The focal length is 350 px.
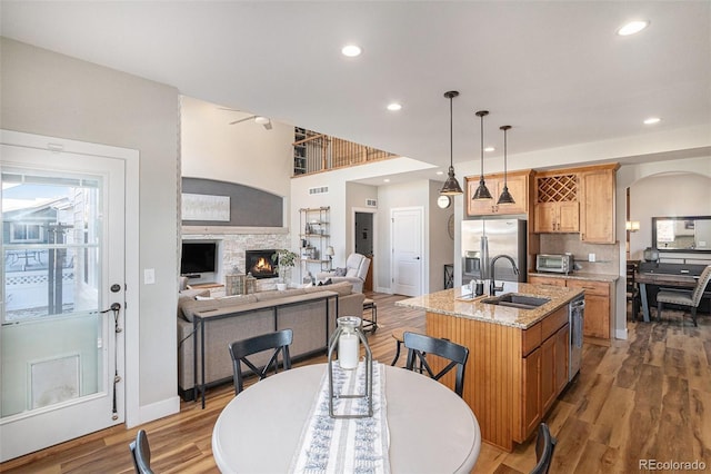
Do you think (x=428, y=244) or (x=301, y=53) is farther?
(x=428, y=244)

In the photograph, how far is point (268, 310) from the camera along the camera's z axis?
364 centimetres

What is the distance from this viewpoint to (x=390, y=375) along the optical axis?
5.96 ft

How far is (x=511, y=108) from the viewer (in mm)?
3428

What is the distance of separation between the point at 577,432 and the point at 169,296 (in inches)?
134

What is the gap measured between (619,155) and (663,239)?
495 cm

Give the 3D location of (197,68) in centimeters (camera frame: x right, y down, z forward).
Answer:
(-119, -126, 260)

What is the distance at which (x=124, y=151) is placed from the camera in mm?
2701

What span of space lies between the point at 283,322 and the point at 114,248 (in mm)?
1770

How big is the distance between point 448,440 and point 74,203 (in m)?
2.90

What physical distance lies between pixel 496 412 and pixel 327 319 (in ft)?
7.30

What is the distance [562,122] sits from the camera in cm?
385

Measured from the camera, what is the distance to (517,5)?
73.4 inches

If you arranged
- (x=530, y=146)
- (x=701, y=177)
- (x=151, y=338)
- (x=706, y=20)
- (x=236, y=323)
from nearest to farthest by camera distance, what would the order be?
(x=706, y=20), (x=151, y=338), (x=236, y=323), (x=530, y=146), (x=701, y=177)

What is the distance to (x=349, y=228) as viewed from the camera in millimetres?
8141

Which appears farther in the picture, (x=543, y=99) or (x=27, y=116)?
(x=543, y=99)

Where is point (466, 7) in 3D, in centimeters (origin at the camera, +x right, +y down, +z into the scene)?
(60, -125, 188)

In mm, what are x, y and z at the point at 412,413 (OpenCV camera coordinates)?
(235, 724, 1423)

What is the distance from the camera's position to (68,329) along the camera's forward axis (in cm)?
253

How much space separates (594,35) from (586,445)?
2.75 m

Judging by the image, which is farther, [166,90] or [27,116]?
[166,90]

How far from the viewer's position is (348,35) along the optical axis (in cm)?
214

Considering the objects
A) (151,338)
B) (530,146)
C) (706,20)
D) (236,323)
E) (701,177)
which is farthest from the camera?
(701,177)
